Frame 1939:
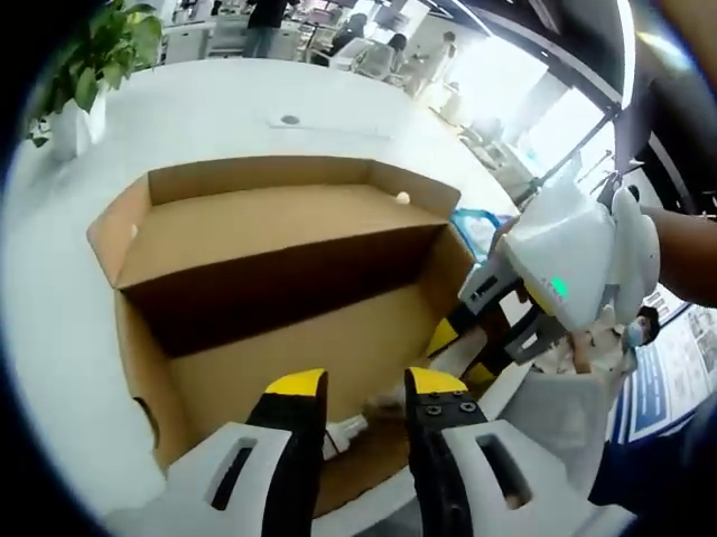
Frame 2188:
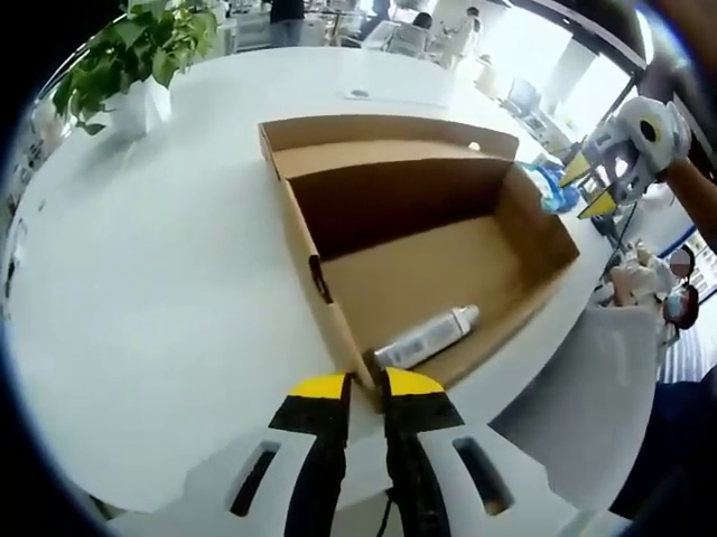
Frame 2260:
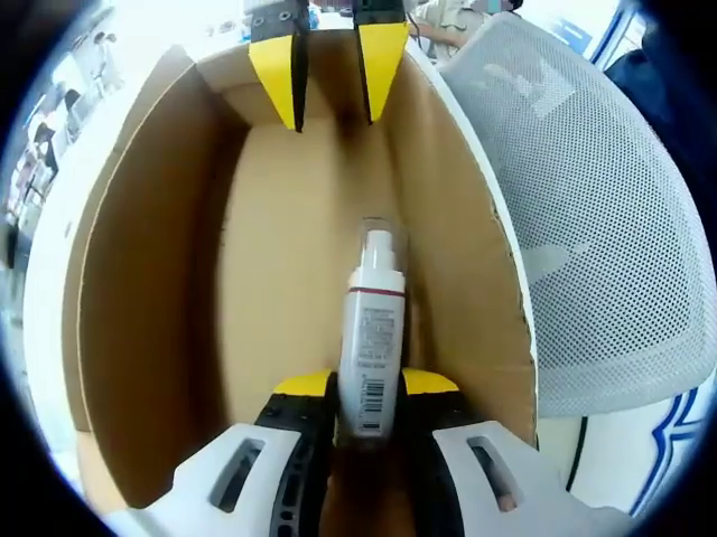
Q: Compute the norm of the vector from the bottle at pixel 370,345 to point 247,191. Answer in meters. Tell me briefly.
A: approx 0.138 meters
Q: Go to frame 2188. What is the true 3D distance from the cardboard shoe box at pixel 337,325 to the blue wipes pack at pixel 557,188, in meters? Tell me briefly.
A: Estimated: 0.560 meters.
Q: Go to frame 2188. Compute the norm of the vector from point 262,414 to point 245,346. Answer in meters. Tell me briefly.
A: approx 0.058 meters
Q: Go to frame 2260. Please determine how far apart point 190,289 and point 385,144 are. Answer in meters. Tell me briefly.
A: That's roughly 0.181 meters.
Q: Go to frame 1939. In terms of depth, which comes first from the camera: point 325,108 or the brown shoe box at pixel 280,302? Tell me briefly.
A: Pretty sure it's the brown shoe box at pixel 280,302.
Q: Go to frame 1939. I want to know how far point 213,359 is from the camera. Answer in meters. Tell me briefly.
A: I'd say 0.154 meters.
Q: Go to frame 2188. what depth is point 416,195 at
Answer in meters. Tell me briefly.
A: Somewhere near 0.227 meters.
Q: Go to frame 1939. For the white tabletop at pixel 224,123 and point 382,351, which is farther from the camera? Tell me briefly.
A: I think the white tabletop at pixel 224,123.
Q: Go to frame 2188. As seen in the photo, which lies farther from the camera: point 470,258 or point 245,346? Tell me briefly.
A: Point 470,258 is more distant.
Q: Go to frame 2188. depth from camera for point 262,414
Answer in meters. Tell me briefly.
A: I'd estimate 0.149 meters.
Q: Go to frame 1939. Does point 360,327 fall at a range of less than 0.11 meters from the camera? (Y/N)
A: N
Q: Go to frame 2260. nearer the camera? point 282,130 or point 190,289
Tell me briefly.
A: Going with point 190,289.
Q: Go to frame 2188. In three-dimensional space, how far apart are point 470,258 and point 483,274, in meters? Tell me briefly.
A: They're about 0.025 meters apart.
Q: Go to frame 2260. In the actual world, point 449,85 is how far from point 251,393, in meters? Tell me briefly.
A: Approximately 0.393 meters.
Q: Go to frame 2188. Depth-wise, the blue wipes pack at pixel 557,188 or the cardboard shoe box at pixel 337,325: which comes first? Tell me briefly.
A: The cardboard shoe box is closest.
